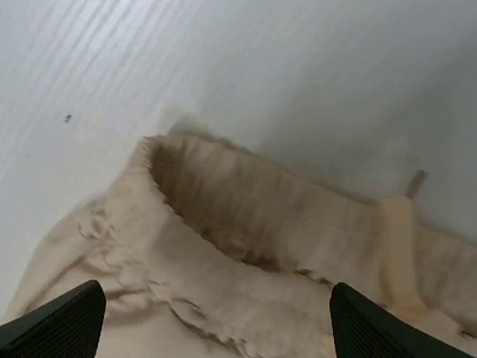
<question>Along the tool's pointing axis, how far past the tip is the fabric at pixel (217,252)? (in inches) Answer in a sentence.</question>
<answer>The fingertips would come level with the fabric after a forward move of 1.2 inches.</answer>
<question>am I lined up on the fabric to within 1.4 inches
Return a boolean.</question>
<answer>True</answer>
